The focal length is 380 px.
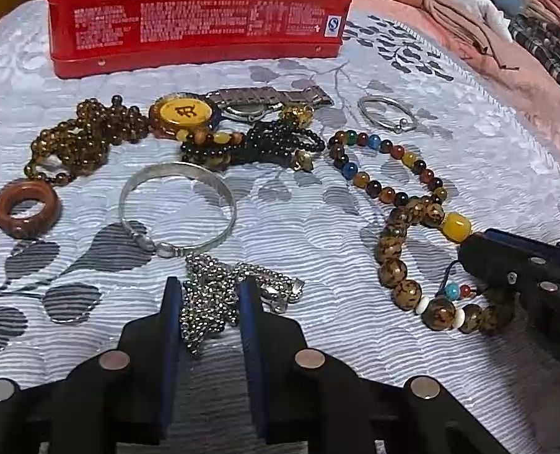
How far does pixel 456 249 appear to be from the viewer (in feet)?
0.575

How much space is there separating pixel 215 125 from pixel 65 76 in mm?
116

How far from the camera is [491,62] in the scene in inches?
30.84

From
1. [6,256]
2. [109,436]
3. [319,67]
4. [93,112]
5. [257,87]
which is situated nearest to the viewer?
[109,436]

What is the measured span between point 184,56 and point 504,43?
1.012m

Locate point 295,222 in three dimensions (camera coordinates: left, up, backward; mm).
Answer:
(-7, 2, -163)

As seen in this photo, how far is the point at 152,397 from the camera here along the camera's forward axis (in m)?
0.070

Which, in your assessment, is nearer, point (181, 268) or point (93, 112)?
point (181, 268)

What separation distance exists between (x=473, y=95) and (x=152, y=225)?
341mm

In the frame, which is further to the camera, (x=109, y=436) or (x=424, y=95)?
(x=424, y=95)

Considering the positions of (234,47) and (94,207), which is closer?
(94,207)

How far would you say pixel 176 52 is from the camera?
23.7 centimetres

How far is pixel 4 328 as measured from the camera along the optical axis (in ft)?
0.318

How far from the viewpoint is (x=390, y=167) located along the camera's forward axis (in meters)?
0.211

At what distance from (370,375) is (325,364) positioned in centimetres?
5.0

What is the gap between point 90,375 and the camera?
68 millimetres

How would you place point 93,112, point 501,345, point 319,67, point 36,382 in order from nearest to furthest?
point 36,382 → point 501,345 → point 93,112 → point 319,67

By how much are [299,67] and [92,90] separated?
15.9 centimetres

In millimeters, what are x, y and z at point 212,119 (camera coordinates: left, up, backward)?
(35, 57, -192)

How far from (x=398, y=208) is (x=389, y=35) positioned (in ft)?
1.100

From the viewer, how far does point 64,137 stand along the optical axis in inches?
5.94

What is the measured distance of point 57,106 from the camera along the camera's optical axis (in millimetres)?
187

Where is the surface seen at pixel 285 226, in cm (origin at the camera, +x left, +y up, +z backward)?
(-0.3, 0.0, -16.0)
